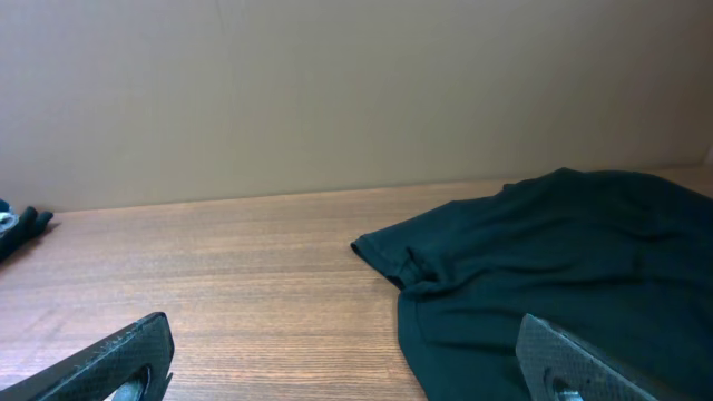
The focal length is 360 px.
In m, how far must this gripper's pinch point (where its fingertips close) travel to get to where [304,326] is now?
0.279

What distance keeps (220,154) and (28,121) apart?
0.341 metres

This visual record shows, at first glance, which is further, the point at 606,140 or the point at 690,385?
the point at 606,140

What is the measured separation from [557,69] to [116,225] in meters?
0.749

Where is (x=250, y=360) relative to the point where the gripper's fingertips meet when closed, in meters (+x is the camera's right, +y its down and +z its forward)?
(-0.092, 0.110, 0.229)

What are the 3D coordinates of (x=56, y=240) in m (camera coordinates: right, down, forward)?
(-0.493, 0.067, 0.594)

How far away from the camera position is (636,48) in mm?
503

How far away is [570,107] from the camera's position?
1.803ft

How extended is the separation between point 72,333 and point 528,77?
0.665m

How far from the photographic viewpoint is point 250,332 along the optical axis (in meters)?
0.355

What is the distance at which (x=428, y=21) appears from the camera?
1.657ft

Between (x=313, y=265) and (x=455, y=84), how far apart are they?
340 millimetres

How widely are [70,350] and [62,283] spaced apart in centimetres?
15.5

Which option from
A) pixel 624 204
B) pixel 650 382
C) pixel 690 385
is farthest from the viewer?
pixel 624 204

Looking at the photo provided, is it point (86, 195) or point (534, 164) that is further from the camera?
point (86, 195)

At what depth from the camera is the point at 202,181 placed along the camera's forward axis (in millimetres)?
653

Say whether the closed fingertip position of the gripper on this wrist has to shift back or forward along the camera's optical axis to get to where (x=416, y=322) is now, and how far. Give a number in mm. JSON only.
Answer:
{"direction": "forward", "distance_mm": 241}

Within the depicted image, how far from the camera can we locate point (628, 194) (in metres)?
0.468

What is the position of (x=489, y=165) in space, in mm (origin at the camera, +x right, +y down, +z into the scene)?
(228, -57, 603)

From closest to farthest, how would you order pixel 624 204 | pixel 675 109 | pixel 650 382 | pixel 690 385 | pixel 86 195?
pixel 650 382 < pixel 690 385 < pixel 624 204 < pixel 675 109 < pixel 86 195

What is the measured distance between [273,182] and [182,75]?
8.78 inches

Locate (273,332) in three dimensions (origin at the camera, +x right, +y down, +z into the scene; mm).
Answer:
(-77, 130, 352)

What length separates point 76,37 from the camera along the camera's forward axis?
1.809ft

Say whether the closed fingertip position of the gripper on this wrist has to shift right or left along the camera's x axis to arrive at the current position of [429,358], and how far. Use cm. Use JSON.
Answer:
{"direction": "right", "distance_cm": 6.4}

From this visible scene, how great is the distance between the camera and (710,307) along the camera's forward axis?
31.5 centimetres

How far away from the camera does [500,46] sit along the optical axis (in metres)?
0.514
